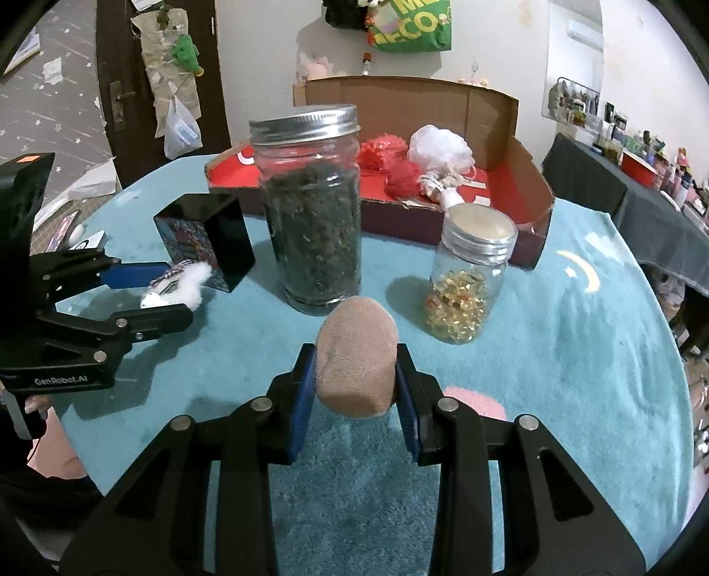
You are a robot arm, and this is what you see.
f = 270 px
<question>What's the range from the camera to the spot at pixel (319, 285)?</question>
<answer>16.6 cm</answer>
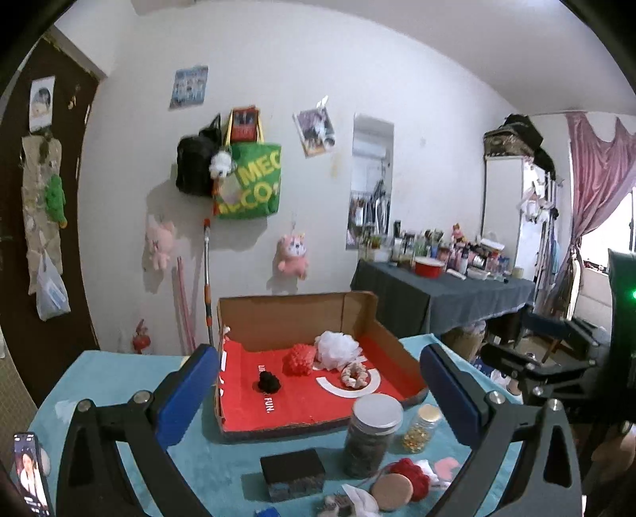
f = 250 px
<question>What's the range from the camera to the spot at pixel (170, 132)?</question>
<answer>99.2 cm</answer>
